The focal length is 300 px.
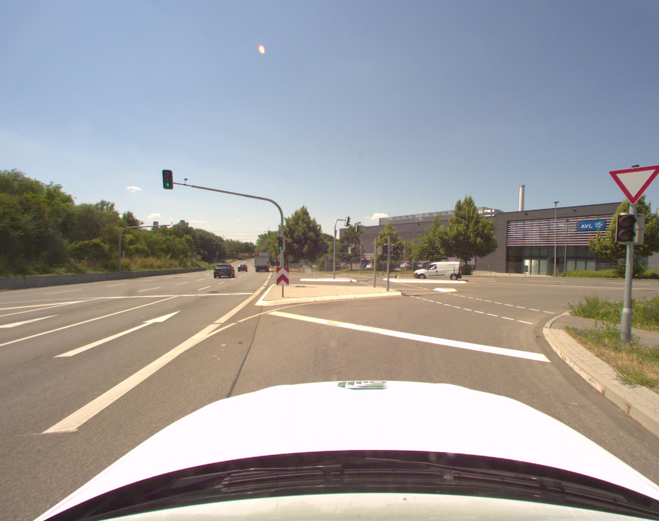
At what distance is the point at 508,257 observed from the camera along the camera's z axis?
2192 inches

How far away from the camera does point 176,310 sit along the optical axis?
10.8m

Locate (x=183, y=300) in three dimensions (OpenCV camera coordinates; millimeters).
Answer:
(-6318, 1722, 13970)

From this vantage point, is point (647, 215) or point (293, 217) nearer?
point (647, 215)

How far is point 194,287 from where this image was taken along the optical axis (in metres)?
21.0

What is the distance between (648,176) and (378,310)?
25.0 feet

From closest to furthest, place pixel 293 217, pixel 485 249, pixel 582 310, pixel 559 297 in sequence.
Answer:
pixel 582 310 < pixel 559 297 < pixel 485 249 < pixel 293 217

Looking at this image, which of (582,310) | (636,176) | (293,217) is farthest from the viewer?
(293,217)

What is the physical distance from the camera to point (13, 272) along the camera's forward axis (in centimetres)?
2412

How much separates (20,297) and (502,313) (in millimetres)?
23056

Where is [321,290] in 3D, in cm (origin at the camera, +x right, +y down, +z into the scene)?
(-38, 163, 1676)

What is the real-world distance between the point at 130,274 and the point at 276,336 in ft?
128

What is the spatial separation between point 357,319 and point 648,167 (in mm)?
7324

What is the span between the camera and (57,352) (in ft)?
19.0

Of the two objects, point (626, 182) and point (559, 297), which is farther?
point (559, 297)

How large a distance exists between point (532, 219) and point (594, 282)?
31.8 m

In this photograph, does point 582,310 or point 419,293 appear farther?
point 419,293

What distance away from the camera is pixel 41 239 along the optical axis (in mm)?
29289

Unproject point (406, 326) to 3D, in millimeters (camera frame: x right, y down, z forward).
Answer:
(2022, 1679, 7621)

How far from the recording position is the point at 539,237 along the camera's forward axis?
51175mm

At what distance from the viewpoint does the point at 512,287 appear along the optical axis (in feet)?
71.3

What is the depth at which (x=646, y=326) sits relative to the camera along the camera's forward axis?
8184mm

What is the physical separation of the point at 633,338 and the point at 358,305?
814 centimetres
